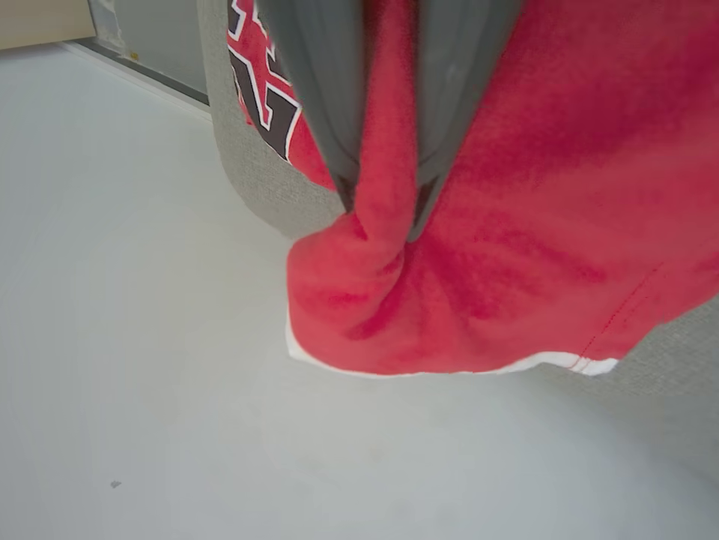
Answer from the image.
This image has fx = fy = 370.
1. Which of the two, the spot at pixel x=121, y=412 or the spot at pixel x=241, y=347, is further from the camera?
The spot at pixel x=241, y=347.
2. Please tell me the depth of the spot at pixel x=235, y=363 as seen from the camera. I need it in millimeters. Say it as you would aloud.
Three hundred seventy-eight millimetres.
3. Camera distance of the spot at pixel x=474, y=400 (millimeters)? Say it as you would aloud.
Three hundred eighty-seven millimetres.
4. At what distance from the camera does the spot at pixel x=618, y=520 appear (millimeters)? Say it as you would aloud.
Three hundred thirty-two millimetres.
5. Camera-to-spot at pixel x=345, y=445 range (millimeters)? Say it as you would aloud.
Three hundred forty-five millimetres.
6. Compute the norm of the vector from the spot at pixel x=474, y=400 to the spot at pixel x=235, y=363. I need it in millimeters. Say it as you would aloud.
Two hundred forty-five millimetres.
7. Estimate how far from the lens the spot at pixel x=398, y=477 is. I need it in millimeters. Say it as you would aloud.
Three hundred thirty-five millimetres.
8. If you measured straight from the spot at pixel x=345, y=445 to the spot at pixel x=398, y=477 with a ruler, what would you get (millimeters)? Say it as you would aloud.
Fifty-four millimetres.
